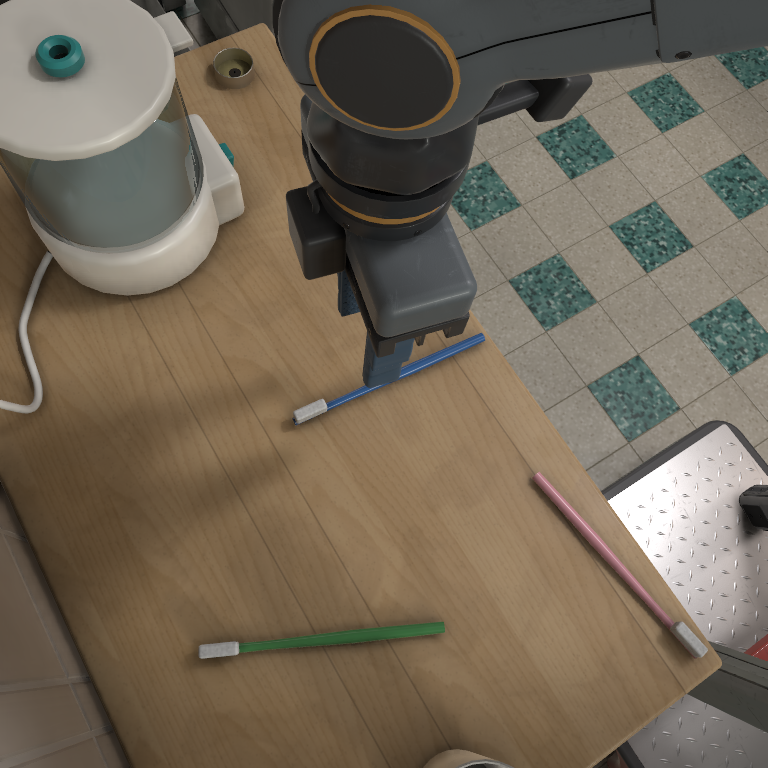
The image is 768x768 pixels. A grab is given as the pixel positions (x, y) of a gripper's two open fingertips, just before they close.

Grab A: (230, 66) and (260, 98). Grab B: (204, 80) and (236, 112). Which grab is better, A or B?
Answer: A

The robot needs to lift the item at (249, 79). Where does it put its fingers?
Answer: [[233, 71], [238, 97]]

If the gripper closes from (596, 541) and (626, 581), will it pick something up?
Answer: No

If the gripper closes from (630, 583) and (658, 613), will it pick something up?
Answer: No

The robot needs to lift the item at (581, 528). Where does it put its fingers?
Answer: [[598, 574], [624, 549]]

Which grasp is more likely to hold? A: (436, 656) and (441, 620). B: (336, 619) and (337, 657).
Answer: B

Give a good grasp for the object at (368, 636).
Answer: [[341, 615], [344, 660]]

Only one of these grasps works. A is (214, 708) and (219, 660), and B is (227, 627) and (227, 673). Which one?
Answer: B

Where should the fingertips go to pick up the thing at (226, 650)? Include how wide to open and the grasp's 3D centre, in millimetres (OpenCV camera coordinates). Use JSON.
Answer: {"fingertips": [[220, 674], [221, 627]], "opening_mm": 31, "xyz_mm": [-116, 190, 502]}

